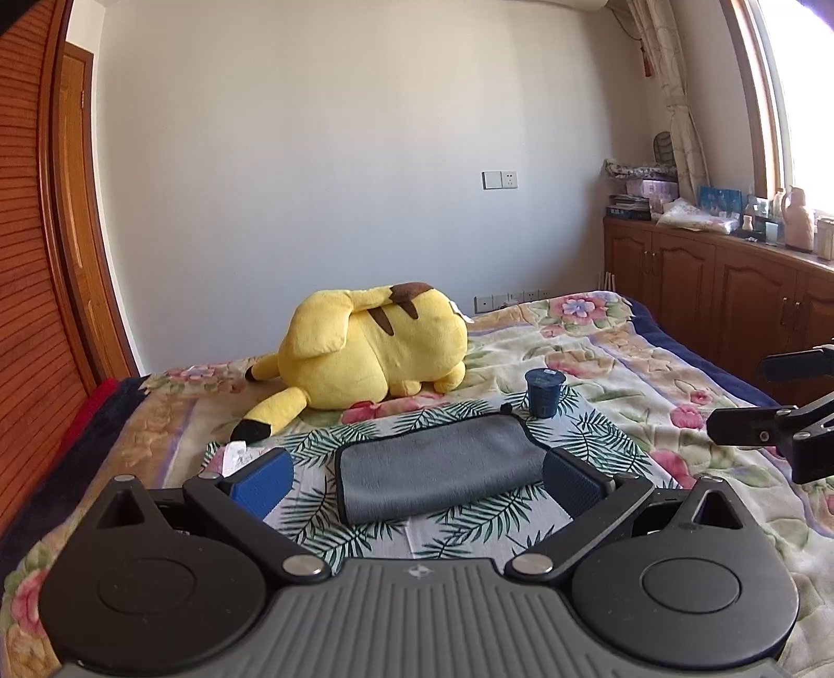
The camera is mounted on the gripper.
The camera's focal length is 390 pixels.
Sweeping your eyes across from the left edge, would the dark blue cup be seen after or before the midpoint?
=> After.
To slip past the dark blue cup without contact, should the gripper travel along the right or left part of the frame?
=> Left.
